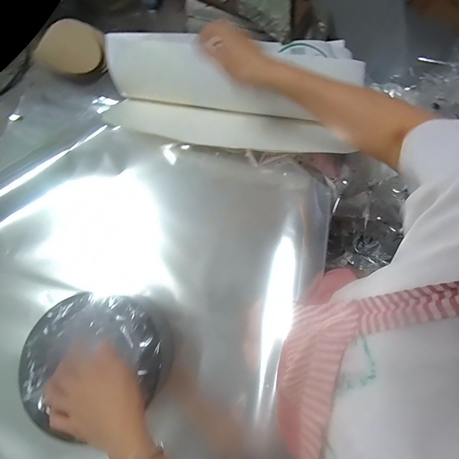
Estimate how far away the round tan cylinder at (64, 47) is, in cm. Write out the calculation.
Edges: (32, 54), (104, 54)
True size ≈ 16.2 cm
Size in pixels = 104 - 32 = 72 px
Focal length ≈ 270 px
Depth = focal length × true size / size in pixels = 270 × 16.2 / 72 = 60.8 cm
